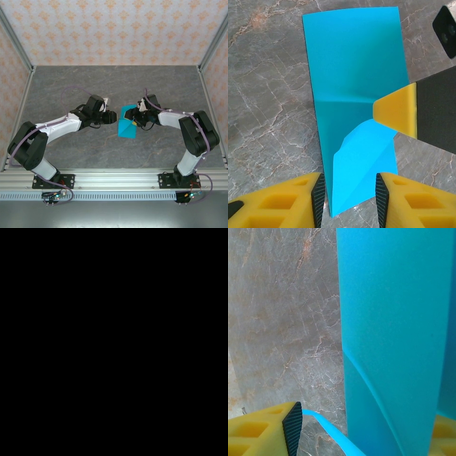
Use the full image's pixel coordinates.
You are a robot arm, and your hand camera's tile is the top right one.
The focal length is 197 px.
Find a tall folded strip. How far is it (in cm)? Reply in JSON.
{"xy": [352, 68], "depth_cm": 19.1}
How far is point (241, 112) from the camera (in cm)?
14.9
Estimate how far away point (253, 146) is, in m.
0.15
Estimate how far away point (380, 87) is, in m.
0.20
